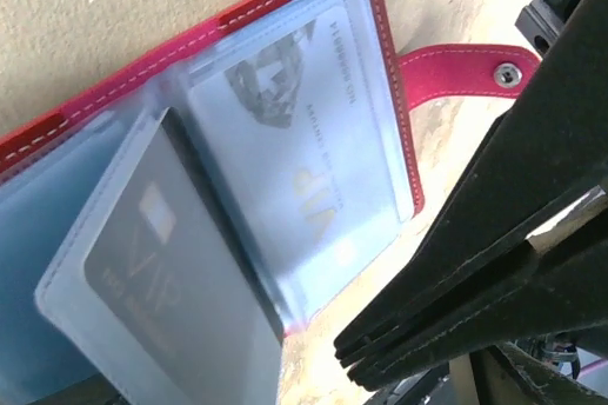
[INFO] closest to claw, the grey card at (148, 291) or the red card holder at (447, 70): The grey card.
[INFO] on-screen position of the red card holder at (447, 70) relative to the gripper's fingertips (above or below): Above.
